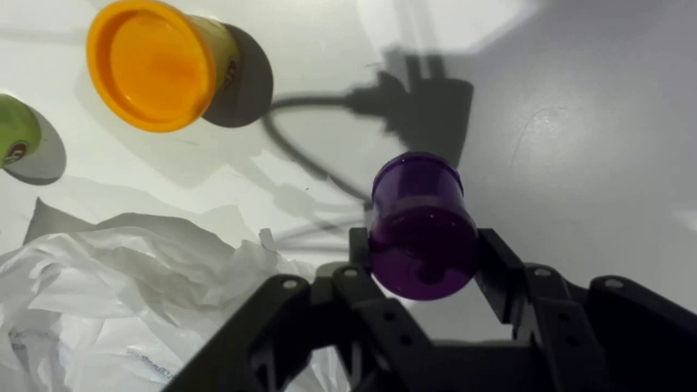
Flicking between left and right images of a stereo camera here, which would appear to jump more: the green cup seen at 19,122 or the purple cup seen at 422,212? The purple cup
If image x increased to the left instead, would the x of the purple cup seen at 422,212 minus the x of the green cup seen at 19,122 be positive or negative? Negative
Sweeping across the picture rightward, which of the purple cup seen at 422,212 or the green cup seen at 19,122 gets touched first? The green cup
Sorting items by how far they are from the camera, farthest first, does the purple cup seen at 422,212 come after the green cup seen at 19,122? Yes
